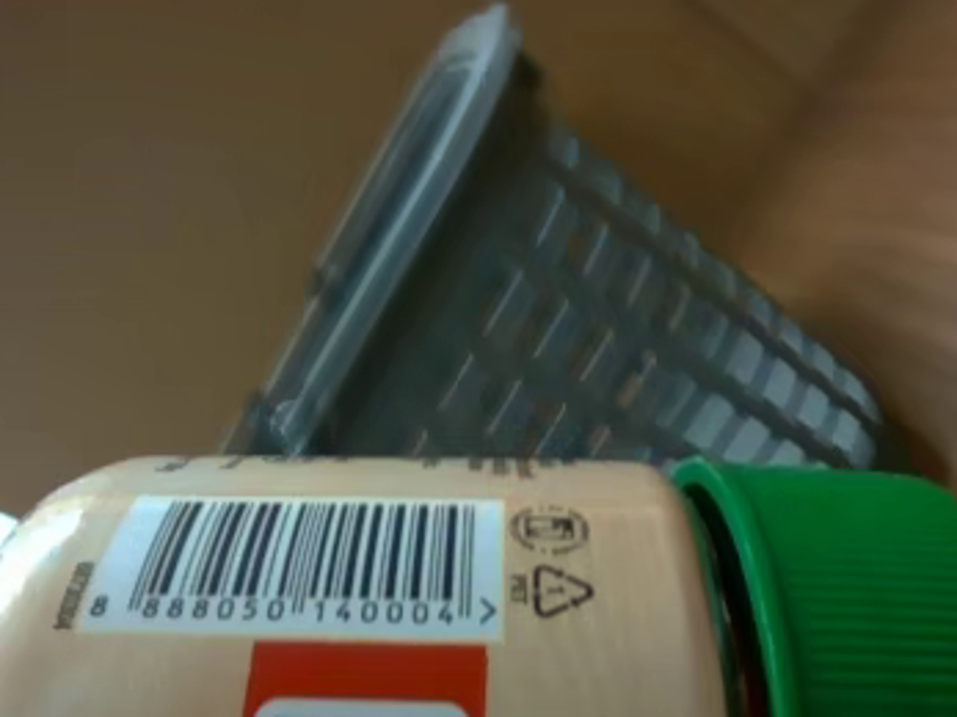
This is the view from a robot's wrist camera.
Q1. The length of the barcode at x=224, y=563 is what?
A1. 3 cm

